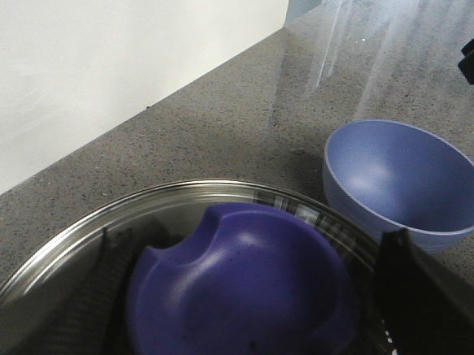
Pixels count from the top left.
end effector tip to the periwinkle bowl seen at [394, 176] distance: 33.5 cm
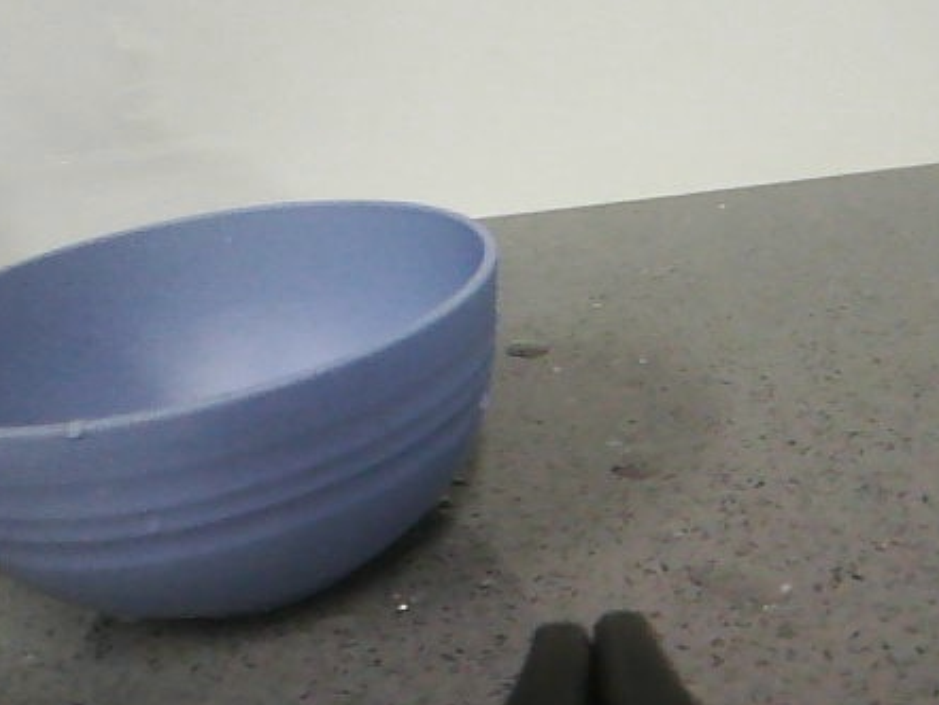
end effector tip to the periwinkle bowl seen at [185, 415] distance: 10.9 cm
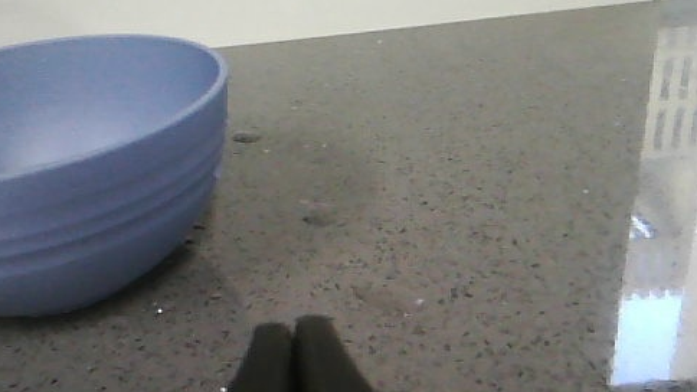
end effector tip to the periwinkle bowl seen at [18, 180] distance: 10.8 cm
